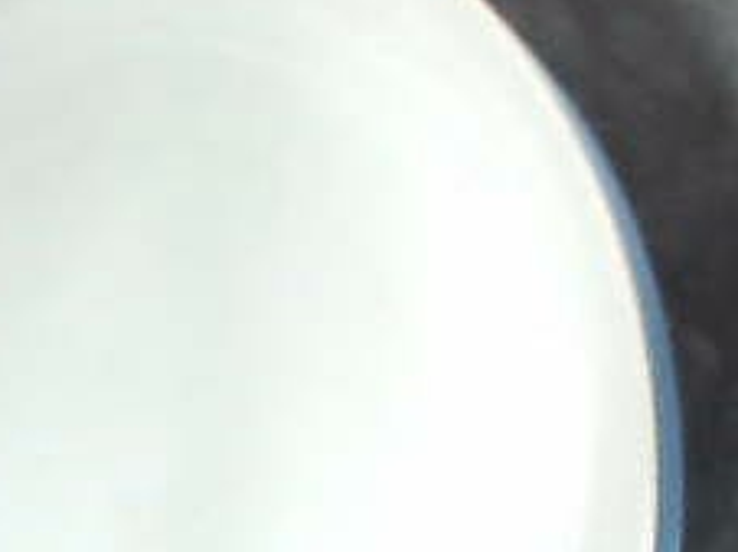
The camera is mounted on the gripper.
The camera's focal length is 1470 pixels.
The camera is 0.22 meters above the floor.
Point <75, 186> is 0.00 meters above the floor.
